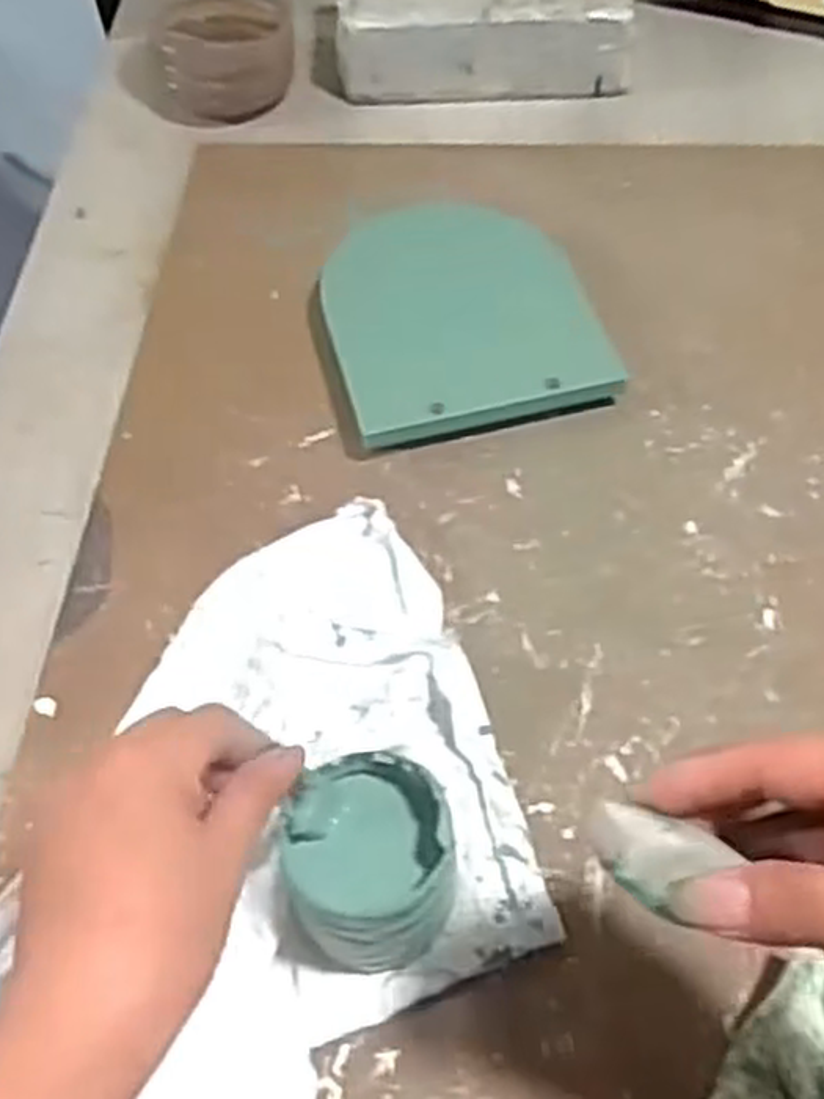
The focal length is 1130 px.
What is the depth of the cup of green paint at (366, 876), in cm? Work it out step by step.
Endpoints: (366, 752), (366, 974)
Real span ≈ 8.6 cm
Span in pixels = 974 - 752 = 222 px
Distance from the camera = focal length * real span / span in pixels = 1130 * 8.6 / 222 = 43.8 cm
